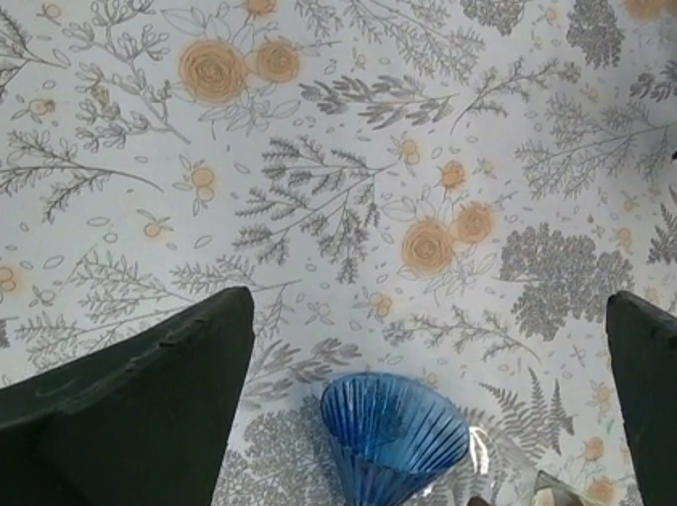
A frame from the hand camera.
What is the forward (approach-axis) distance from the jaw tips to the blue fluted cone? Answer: Moving straight along its axis, the tool tip reaches the level of the blue fluted cone after 7.3 cm.
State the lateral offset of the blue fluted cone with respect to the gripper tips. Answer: The side-to-side move that centers the gripper on the blue fluted cone is 2.7 cm left.
